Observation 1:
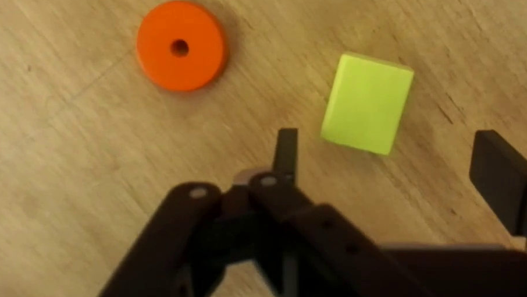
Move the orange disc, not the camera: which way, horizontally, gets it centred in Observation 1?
right
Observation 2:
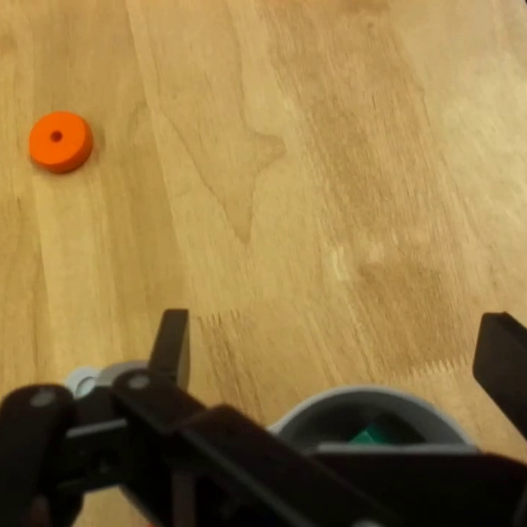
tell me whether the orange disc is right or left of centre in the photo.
left
